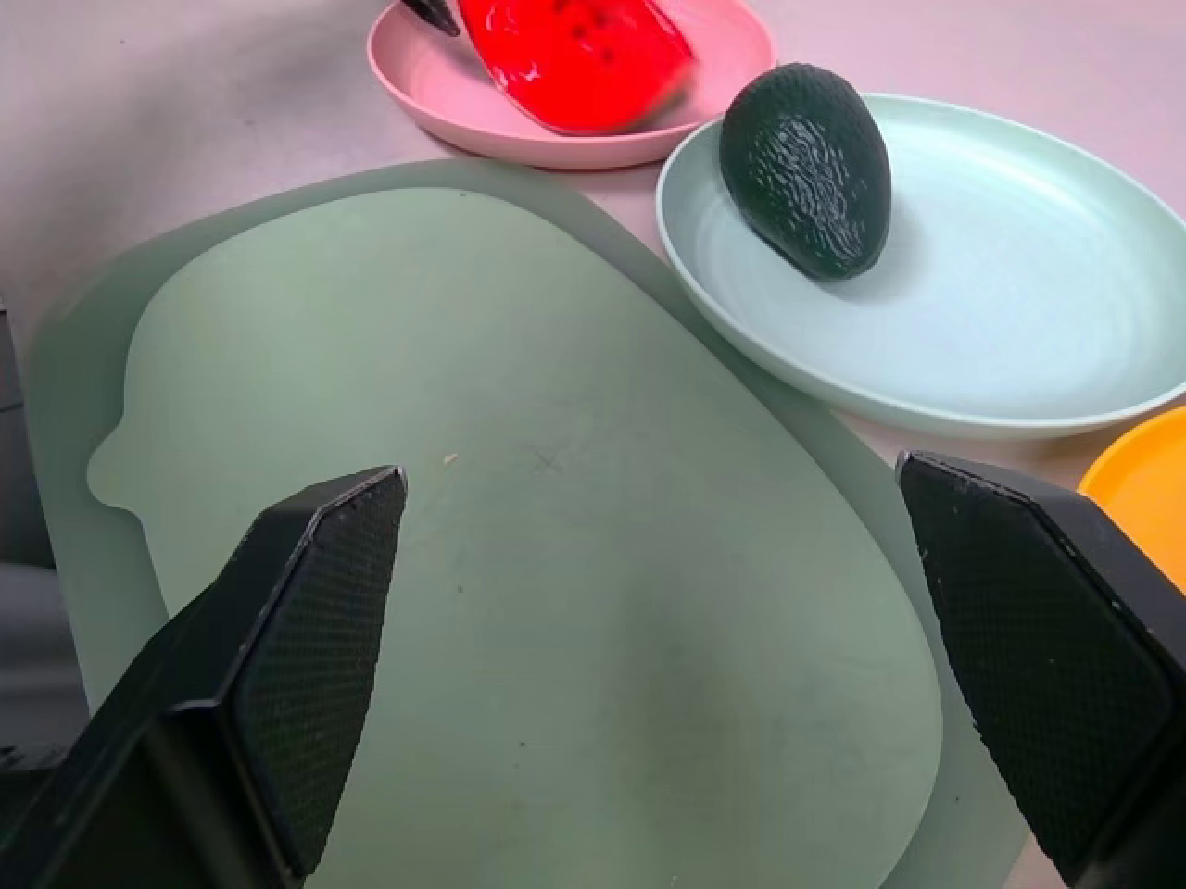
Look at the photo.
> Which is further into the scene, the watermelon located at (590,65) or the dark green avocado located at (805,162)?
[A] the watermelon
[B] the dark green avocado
[A] the watermelon
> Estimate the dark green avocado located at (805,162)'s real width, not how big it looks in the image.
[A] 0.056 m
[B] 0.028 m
[A] 0.056 m
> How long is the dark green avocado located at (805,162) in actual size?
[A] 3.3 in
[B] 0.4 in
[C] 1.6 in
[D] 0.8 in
[A] 3.3 in
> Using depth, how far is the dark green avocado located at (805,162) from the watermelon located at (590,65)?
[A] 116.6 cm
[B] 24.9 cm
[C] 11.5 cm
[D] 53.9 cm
[C] 11.5 cm
